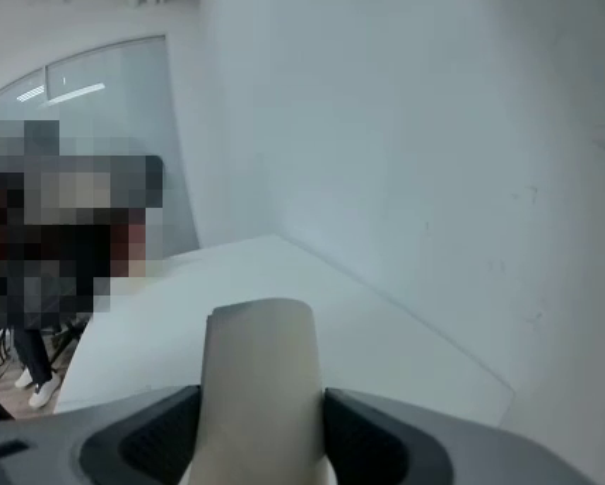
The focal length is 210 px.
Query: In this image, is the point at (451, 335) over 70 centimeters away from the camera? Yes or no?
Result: no
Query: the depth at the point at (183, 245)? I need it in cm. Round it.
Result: about 210 centimeters
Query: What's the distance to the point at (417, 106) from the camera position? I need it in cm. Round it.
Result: about 30 centimeters
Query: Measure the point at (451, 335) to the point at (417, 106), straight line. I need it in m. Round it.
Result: about 0.37 meters
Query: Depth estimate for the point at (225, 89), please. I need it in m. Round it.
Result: about 1.02 meters
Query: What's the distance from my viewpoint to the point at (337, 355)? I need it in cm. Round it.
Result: about 28 centimeters
